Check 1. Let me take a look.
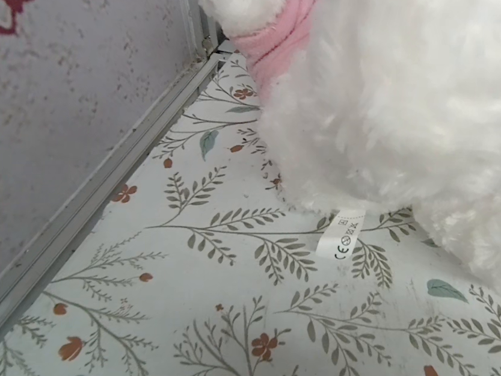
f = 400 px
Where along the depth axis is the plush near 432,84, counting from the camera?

9.8 cm.

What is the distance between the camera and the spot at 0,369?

21.9 cm.

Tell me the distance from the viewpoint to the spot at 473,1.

8.9 cm.

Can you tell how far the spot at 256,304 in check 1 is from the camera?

22.0 cm.

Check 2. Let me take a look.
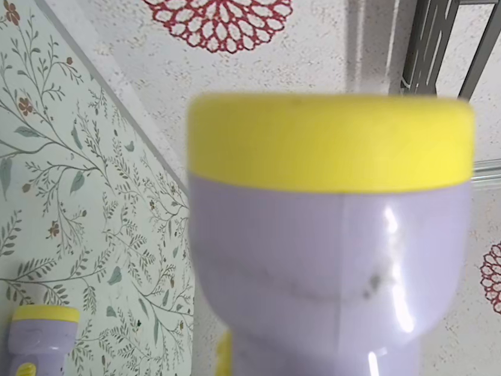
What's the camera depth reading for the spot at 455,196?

6.1 cm.

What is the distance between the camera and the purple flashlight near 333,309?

5.8 cm.

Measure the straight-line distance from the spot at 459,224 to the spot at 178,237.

66.0 cm.

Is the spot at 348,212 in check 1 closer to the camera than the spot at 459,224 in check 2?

No.

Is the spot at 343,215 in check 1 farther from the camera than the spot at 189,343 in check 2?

No.

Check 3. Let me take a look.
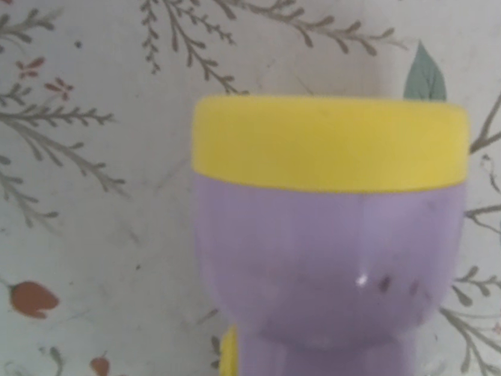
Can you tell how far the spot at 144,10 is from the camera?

9.7 cm.

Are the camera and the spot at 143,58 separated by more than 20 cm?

No.

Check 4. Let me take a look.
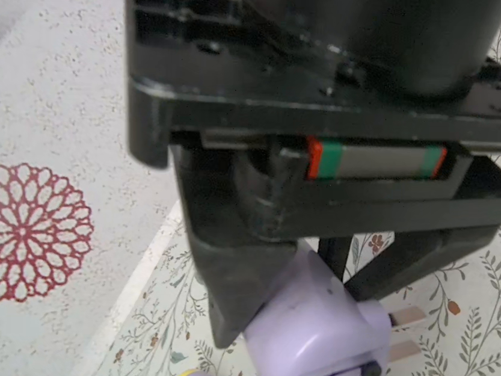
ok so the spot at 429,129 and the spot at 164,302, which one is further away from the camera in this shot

The spot at 164,302.

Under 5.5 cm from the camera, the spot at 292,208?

No.

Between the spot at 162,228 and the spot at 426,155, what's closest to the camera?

The spot at 426,155.

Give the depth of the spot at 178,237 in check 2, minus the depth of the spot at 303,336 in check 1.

49.9 cm.

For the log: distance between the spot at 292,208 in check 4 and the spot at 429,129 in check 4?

3.1 cm.

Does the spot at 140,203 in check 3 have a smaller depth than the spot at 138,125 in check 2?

Yes.

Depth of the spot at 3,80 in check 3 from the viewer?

10.6 cm.

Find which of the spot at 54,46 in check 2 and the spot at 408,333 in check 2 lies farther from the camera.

The spot at 54,46 in check 2.

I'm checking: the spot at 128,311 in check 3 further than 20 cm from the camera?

No.

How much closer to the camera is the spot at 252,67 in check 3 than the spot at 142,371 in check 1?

11.2 cm.

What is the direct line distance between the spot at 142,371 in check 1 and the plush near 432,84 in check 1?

18.0 cm.

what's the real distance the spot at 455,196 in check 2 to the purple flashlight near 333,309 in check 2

2.6 cm.

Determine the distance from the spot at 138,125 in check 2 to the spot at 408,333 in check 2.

58.2 cm.

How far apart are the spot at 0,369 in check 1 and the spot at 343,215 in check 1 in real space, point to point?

18.3 cm.

